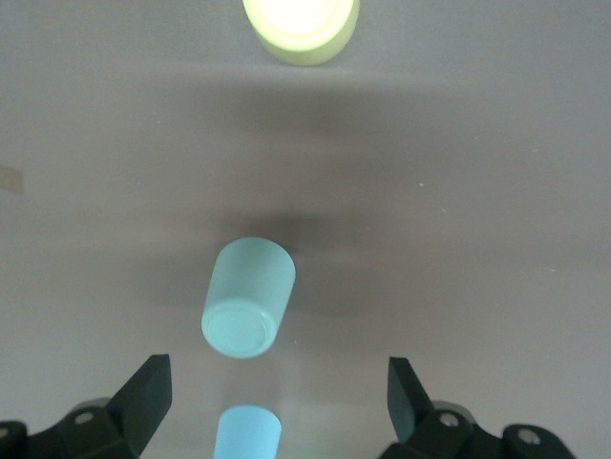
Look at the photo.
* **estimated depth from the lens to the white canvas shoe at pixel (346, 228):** No white canvas shoe in this image
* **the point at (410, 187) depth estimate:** 30.6 cm
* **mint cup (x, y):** (246, 299)
